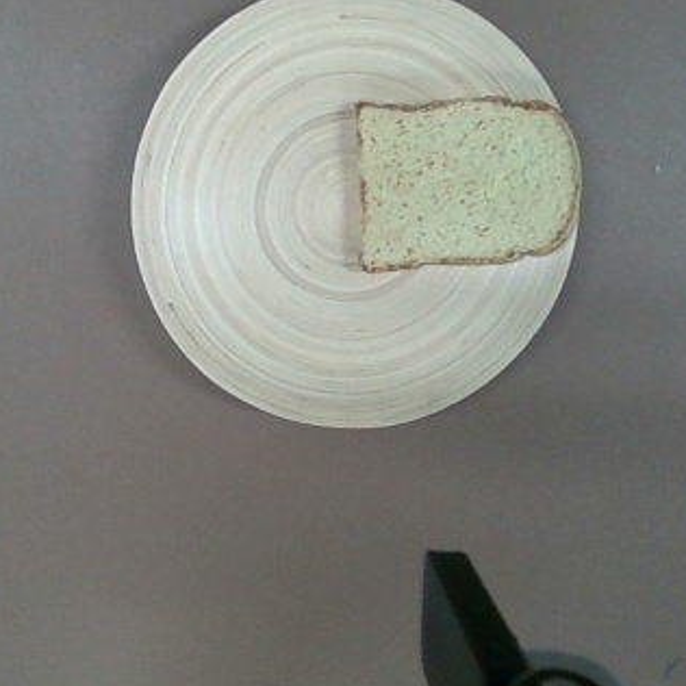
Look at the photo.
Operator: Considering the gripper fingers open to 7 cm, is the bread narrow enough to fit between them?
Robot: no
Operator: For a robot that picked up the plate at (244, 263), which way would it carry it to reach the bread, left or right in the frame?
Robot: right
